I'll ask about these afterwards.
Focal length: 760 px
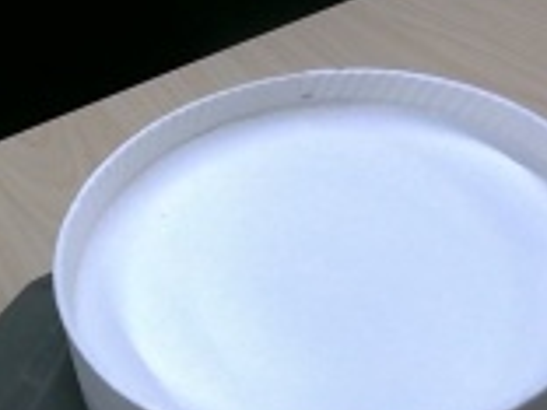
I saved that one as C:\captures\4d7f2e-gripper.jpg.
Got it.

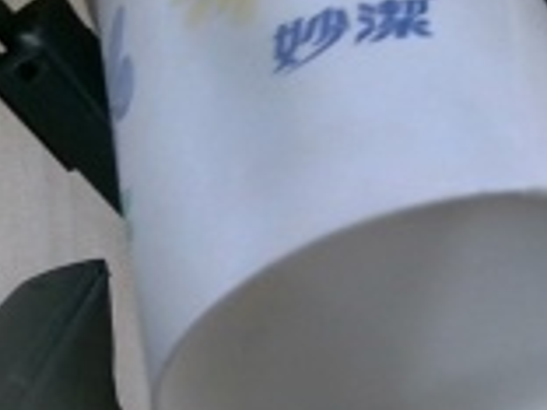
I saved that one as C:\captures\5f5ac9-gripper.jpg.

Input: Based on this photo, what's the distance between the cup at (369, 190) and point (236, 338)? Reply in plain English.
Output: I'd say 0.7 inches.
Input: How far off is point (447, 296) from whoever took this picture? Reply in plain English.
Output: About 2.4 inches.
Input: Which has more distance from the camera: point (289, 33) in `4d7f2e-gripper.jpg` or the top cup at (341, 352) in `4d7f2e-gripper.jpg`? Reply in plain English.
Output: It would be point (289, 33) in `4d7f2e-gripper.jpg`.
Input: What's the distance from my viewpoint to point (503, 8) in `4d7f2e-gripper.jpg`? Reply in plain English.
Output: Roughly 19.4 inches.
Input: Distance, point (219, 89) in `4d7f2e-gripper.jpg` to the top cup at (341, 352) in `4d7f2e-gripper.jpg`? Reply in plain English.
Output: Estimated: 16.0 inches.
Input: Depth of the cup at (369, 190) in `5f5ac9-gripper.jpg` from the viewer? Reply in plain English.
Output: Around 2.0 inches.
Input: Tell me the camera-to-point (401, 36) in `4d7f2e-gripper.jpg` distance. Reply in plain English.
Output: 19.0 inches or so.
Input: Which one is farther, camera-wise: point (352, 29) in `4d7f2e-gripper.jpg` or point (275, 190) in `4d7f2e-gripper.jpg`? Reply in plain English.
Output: That would be point (352, 29) in `4d7f2e-gripper.jpg`.
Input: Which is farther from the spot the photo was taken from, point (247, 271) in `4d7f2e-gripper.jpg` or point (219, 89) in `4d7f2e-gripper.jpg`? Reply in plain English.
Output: Point (219, 89) in `4d7f2e-gripper.jpg` is deeper.
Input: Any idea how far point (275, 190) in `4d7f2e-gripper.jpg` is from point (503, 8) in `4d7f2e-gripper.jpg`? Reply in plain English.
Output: Around 17.7 inches, point to point.
